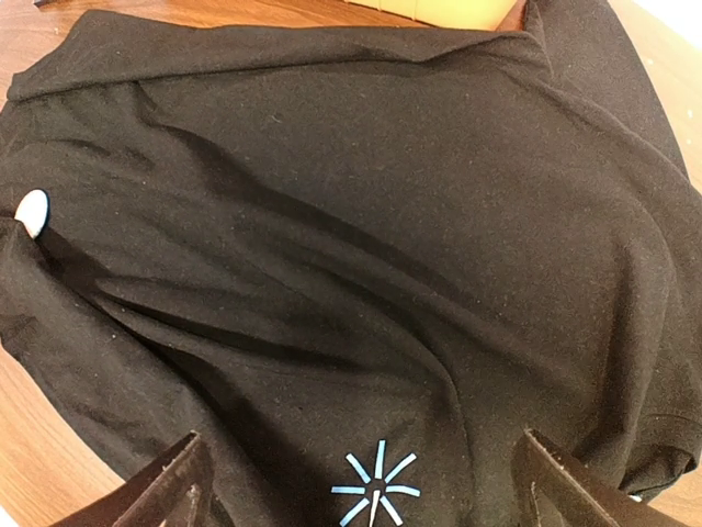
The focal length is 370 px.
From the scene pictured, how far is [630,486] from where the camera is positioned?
0.155m

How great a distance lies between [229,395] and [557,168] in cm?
23.2

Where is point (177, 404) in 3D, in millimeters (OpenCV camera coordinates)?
(-92, 74, 167)

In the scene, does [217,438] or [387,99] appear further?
[387,99]

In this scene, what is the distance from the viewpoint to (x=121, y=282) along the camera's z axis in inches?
7.39

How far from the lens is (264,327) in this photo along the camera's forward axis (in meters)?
0.188

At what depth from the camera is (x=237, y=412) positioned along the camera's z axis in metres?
0.180

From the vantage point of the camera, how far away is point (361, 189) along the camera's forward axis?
7.99 inches

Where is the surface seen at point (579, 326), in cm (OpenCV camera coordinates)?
(12.8, 3.8, 18.5)

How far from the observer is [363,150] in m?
0.207

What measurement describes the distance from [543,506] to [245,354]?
0.151 meters

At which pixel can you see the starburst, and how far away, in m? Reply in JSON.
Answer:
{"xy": [376, 492], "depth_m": 0.166}

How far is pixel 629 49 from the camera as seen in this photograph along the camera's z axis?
0.223 meters

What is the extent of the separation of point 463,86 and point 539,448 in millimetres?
212

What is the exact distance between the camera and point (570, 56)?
8.67 inches

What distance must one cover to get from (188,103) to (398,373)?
0.213m

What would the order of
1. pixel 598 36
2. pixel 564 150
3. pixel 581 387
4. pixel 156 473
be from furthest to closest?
1. pixel 598 36
2. pixel 564 150
3. pixel 581 387
4. pixel 156 473

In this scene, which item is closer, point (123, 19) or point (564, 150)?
point (564, 150)
